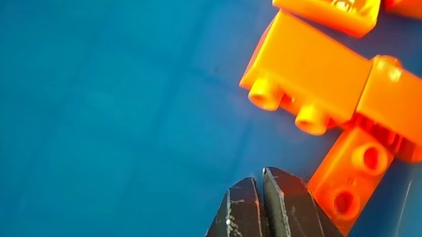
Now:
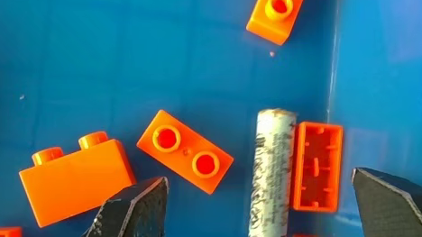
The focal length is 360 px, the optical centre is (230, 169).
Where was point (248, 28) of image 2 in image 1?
hidden
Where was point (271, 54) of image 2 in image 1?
out of view
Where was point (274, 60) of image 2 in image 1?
out of view
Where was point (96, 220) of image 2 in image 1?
on the gripper
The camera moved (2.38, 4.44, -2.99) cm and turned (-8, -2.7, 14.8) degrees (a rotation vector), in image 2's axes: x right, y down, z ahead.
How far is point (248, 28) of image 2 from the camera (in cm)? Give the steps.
Same point in image 1: hidden, so can't triangulate
Depth by eye ~ 13.1 cm
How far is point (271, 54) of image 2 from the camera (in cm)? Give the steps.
Same point in image 1: out of view, so can't triangulate
Depth by eye ~ 13.5 cm
